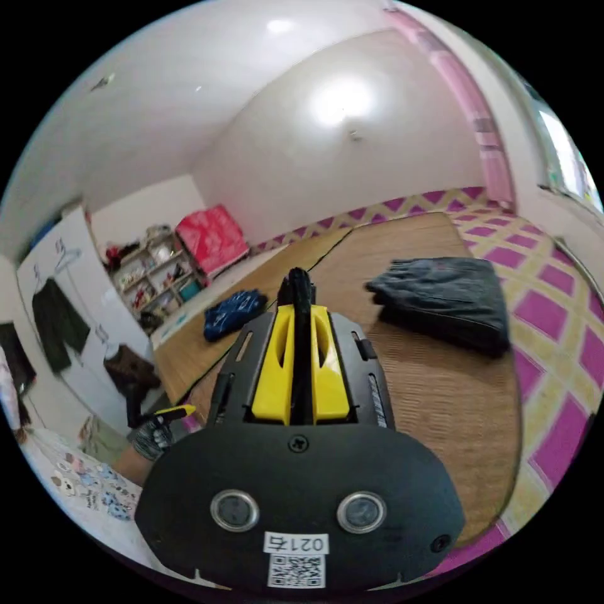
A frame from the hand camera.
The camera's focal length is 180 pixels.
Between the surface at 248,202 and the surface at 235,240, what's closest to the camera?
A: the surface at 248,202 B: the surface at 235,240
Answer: A
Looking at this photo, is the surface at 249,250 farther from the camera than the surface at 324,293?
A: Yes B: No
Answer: A
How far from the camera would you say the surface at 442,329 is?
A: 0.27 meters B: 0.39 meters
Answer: B
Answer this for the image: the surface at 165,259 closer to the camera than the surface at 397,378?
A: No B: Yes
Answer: A
